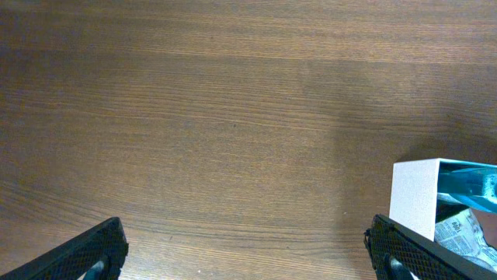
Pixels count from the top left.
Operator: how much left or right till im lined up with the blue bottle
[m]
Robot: 0.196 m to the right
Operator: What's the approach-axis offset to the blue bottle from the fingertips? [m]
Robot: about 0.112 m
